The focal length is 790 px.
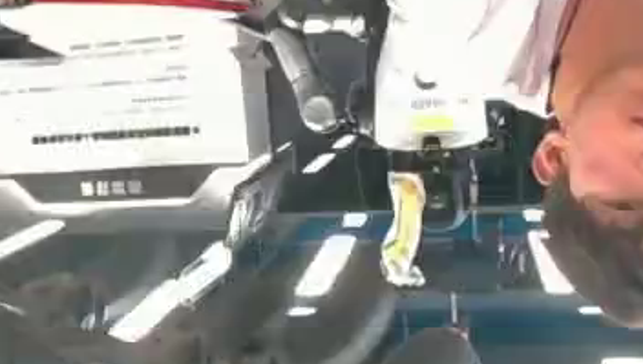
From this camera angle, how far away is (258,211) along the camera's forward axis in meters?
5.265

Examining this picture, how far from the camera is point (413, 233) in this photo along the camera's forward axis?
79.82 inches

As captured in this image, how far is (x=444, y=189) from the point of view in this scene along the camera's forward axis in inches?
83.06

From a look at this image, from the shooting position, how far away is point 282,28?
81.65 inches

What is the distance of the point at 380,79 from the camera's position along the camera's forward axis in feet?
6.462

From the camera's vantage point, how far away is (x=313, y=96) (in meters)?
2.038
